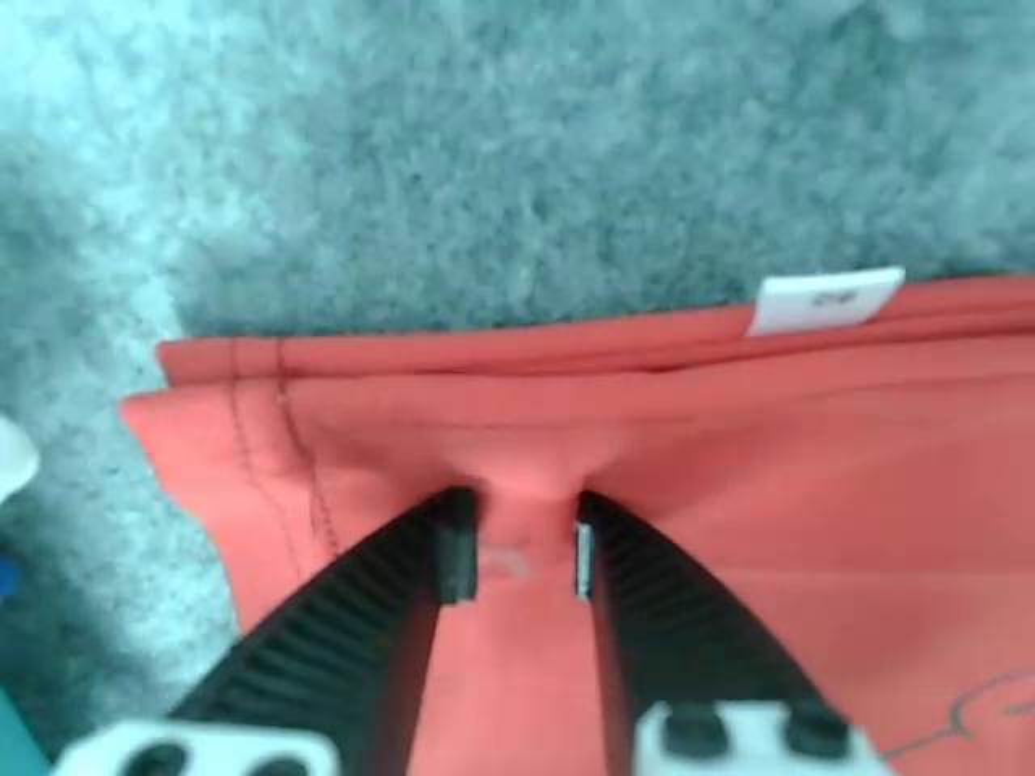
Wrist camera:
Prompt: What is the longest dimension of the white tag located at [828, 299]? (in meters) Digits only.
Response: 0.021

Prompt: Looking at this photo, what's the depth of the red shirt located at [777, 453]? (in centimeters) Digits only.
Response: 11.9

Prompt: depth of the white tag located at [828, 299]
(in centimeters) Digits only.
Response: 10.8

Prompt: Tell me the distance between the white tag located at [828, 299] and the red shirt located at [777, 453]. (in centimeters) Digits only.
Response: 2.6

